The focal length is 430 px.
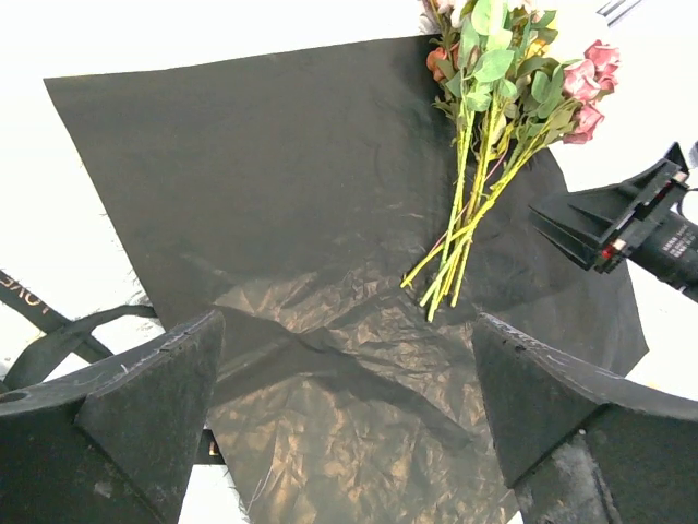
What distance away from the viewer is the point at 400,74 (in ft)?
1.679

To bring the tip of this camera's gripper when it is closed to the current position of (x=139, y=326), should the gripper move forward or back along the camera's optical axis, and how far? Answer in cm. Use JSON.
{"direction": "forward", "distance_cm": 17.0}

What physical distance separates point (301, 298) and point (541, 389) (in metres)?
0.298

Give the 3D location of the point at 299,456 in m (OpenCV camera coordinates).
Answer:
(-0.041, 0.154, 0.342)

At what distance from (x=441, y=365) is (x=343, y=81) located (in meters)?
0.323

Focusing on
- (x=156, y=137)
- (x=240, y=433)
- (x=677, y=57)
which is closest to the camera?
(x=240, y=433)

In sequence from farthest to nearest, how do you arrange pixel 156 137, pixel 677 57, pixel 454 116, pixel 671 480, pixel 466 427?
pixel 677 57 > pixel 454 116 > pixel 466 427 > pixel 156 137 > pixel 671 480

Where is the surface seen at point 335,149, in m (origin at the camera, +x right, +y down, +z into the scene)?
(-0.016, -0.121, 0.441)

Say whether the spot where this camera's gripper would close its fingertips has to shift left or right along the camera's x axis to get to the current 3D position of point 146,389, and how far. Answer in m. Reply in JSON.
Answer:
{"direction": "left", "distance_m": 0.043}

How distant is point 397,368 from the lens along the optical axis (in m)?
0.408

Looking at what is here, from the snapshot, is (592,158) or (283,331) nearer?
(283,331)

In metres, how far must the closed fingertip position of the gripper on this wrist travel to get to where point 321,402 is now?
0.235

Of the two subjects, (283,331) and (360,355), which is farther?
(360,355)

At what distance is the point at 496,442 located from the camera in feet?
0.405

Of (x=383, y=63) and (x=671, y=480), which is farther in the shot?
(x=383, y=63)

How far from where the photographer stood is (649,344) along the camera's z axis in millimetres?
595

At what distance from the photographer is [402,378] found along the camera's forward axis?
0.407m

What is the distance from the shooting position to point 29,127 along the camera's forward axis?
0.321m

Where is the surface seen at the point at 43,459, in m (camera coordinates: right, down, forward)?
(-0.046, 0.029, 0.063)

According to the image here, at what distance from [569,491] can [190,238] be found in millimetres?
325

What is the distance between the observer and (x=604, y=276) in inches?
23.21

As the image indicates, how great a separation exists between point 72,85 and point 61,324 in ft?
0.634

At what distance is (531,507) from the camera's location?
0.100 meters

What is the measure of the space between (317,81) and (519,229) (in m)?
0.303

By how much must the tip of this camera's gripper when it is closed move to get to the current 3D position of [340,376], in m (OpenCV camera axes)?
(-0.007, 0.079, 0.229)

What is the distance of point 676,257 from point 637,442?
398 millimetres

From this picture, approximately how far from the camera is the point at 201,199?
362 millimetres
